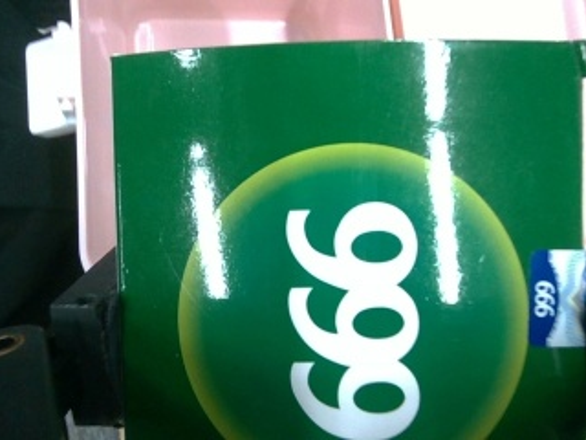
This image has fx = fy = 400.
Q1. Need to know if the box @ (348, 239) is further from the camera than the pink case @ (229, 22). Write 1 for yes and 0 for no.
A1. 0

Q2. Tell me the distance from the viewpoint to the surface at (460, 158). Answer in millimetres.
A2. 64

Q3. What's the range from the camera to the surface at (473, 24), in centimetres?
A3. 36.4

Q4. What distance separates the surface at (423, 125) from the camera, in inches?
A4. 2.5

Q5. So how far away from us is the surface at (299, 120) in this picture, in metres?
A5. 0.064

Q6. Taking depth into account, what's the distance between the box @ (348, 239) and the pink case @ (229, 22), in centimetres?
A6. 31.5

